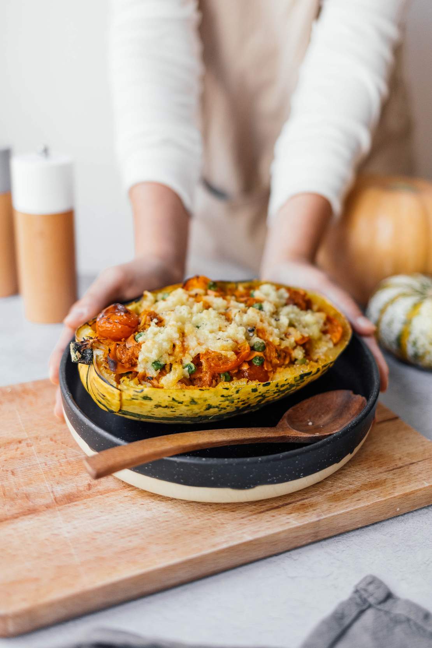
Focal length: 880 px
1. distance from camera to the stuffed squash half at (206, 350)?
0.64 m
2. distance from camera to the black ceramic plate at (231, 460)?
0.58 m
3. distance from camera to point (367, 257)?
1.06 m
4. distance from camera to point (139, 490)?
0.62 m
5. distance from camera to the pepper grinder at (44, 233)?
0.90 m
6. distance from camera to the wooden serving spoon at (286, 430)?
0.63 m
